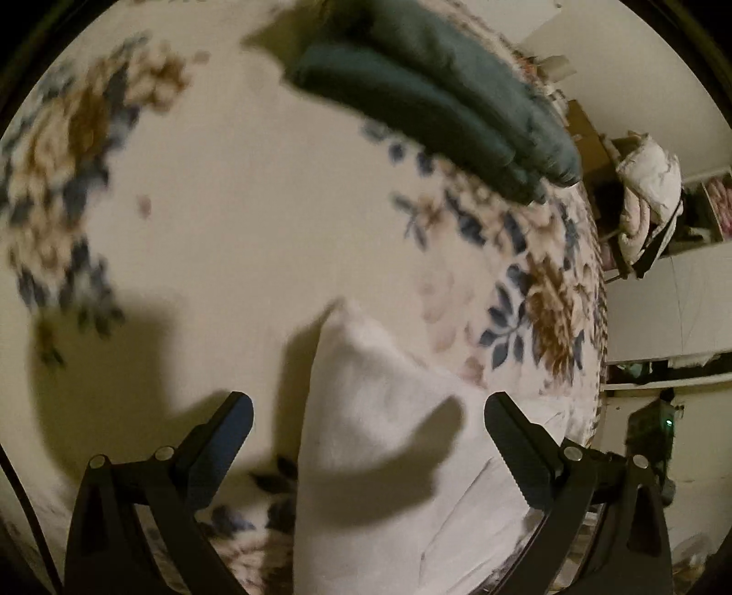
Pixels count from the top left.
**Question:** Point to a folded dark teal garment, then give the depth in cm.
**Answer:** (439, 96), 15.0 centimeters

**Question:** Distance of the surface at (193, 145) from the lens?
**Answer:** Approx. 11.5 centimeters.

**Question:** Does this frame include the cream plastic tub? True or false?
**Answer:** False.

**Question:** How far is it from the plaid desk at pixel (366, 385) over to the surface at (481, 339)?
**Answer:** Not in this picture.

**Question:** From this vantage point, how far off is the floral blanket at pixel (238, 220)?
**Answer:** Approx. 12.7 centimeters.

